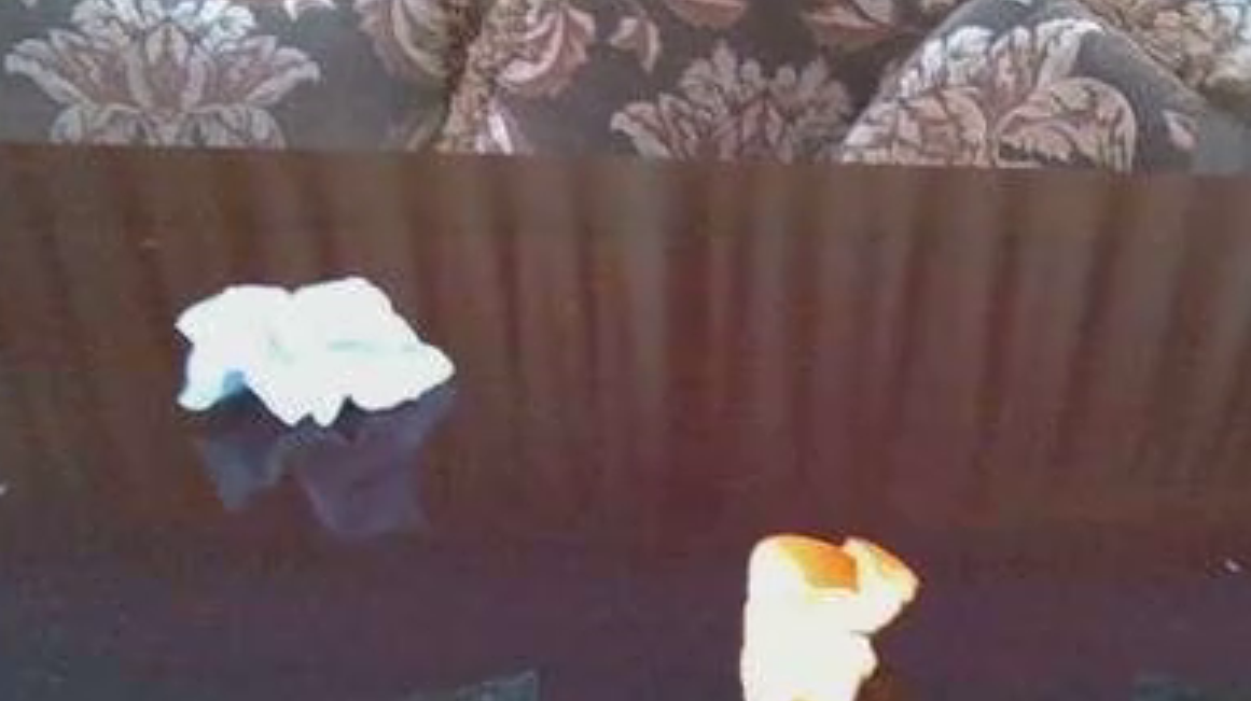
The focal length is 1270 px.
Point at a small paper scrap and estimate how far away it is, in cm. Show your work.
Pixel: (328, 347)
Edges: (189, 361), (431, 345)
Apparent size = √((431 - 189)² + (361 - 345)²) = 243 px
Real size ≈ 6.4 cm
Distance = focal length × real size / apparent size = 1270 × 6.4 / 243 = 33.4 cm
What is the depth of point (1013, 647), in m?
0.289
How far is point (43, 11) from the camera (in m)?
1.357
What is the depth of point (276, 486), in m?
0.325
